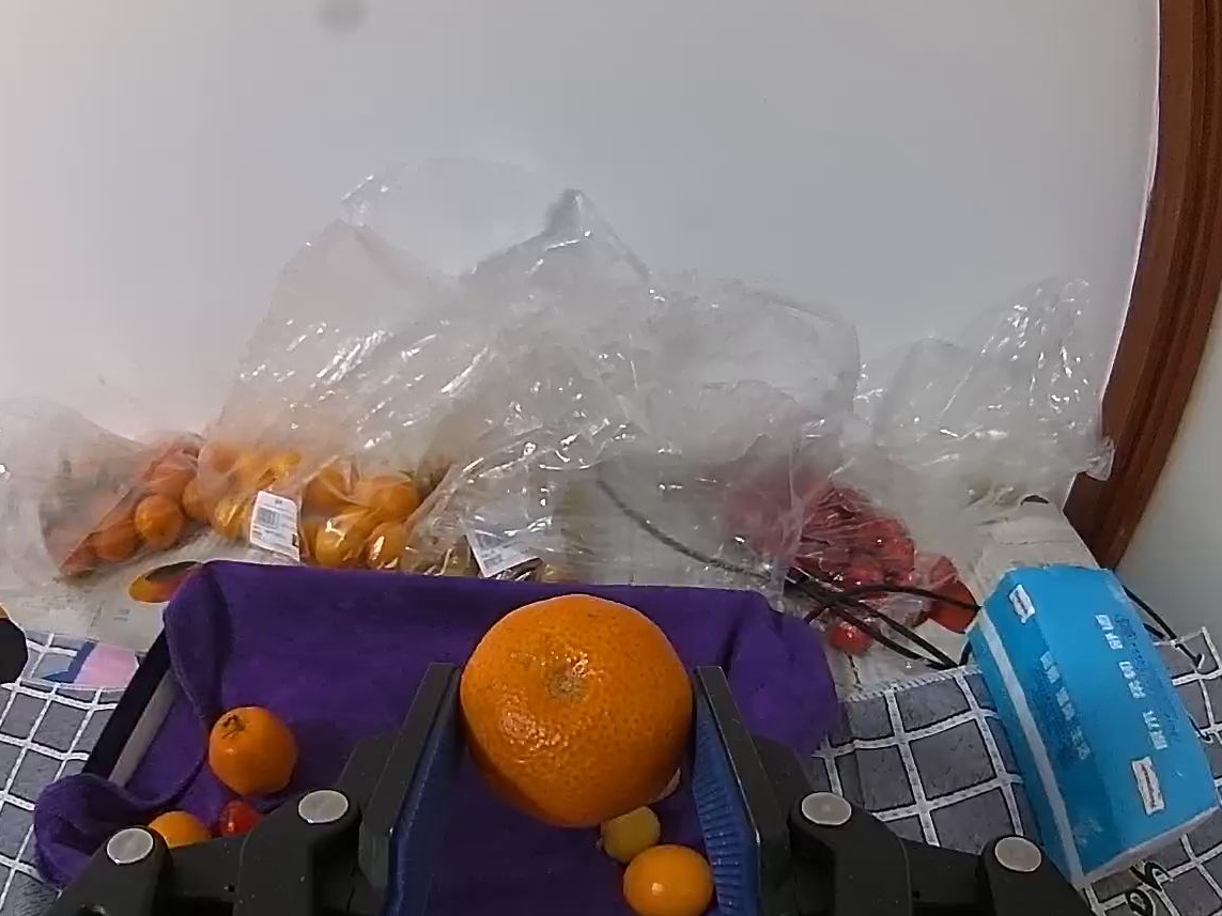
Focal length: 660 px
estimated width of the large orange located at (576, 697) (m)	0.04
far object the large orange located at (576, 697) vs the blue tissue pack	blue tissue pack
